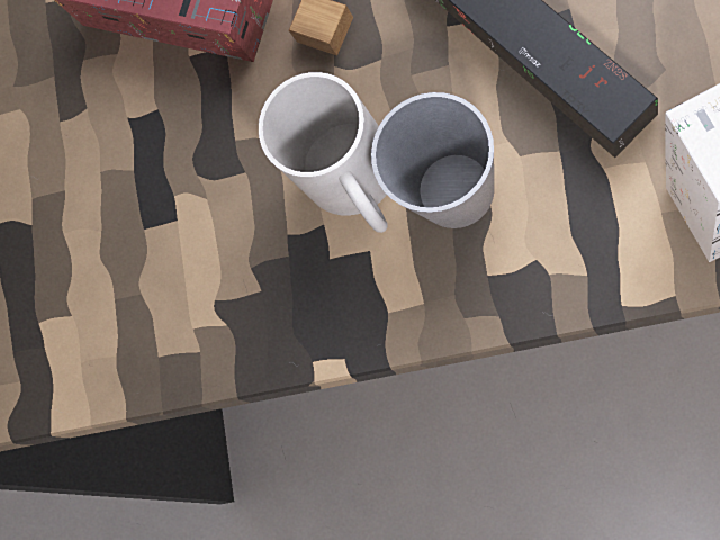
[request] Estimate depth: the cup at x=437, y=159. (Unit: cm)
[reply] 94.8
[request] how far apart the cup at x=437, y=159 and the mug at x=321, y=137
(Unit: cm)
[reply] 9.3
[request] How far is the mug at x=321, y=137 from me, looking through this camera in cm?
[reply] 97.5
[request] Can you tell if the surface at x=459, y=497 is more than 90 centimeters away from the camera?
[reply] yes
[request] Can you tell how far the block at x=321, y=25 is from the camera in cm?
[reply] 97.0
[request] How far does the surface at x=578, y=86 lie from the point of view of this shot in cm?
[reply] 90.3
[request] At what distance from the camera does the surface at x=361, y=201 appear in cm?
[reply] 86.5
